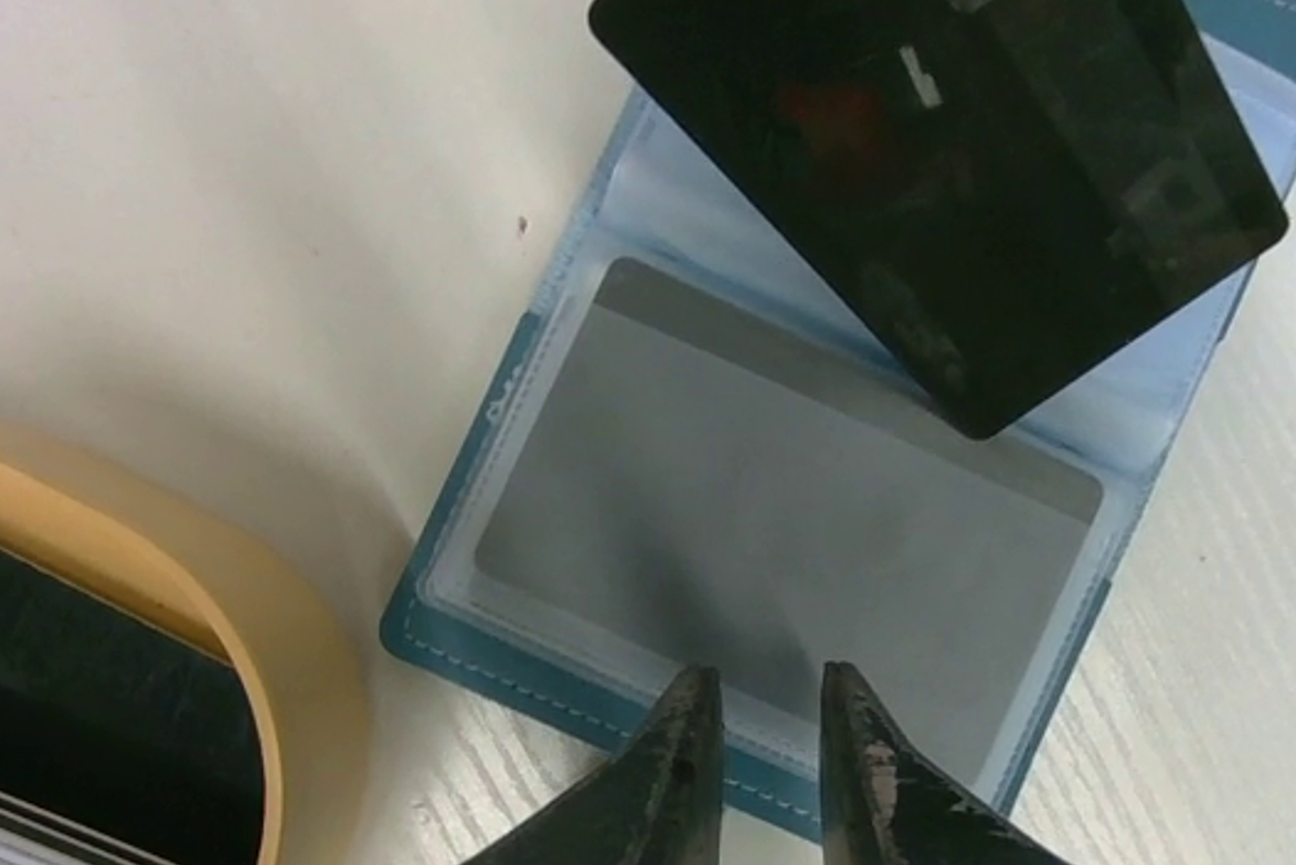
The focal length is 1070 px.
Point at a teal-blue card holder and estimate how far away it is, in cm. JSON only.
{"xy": [484, 646], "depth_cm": 16.6}
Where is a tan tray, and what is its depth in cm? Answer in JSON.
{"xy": [294, 641], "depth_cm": 14.2}
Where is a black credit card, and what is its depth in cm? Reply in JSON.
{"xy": [942, 173], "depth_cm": 12.8}
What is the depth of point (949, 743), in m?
0.167
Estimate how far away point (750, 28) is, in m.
0.115
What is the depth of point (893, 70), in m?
0.119
